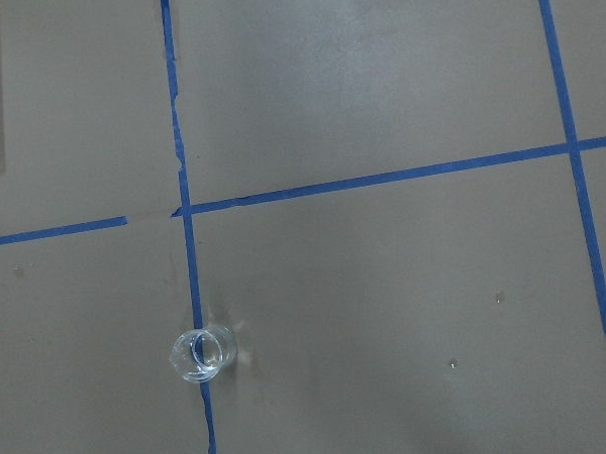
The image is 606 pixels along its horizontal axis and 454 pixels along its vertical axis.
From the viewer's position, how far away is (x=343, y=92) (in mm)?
498

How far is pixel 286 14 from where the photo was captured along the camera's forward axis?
0.51 m

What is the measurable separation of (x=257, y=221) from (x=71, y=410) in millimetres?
297

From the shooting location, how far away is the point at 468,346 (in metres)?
0.46

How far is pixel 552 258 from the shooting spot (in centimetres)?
45.4

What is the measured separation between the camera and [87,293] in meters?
0.52

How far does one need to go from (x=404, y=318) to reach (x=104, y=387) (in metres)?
0.34

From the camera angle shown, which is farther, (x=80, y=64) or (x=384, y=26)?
(x=80, y=64)

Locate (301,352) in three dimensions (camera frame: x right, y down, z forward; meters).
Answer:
(-0.002, 0.130, 0.483)

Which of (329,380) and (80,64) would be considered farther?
(80,64)

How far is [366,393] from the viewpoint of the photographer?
0.47 m

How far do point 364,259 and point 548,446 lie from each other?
0.807 ft

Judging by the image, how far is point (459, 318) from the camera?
18.22 inches

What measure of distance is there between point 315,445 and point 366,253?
20.2 centimetres

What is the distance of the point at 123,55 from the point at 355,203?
12.58 inches

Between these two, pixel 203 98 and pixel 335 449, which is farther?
pixel 203 98

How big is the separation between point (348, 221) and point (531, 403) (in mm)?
247

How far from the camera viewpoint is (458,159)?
0.47 metres

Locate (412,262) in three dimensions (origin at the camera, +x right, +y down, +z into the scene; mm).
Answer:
(111, 36, 474)

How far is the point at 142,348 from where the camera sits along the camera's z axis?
50.9cm

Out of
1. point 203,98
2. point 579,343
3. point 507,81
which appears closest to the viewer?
point 579,343

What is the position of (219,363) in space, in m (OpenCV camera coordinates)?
(-0.087, 0.143, 0.486)

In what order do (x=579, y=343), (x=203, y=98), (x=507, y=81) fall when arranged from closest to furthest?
(x=579, y=343) < (x=507, y=81) < (x=203, y=98)
